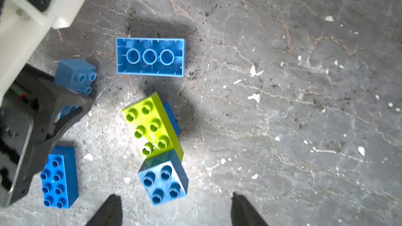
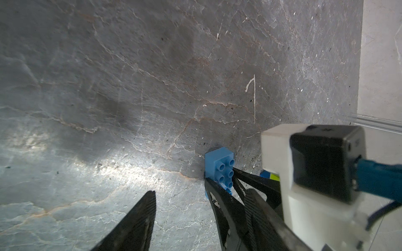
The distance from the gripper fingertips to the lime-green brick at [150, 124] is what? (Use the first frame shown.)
Approx. 9.4 centimeters
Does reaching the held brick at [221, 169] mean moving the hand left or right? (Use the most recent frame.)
Right
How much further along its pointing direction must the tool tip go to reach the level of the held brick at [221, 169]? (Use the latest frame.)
Approx. 6.7 centimeters
